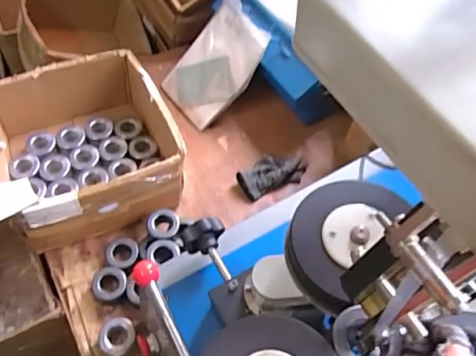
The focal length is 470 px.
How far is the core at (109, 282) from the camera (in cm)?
86.3
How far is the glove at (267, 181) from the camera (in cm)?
102.6
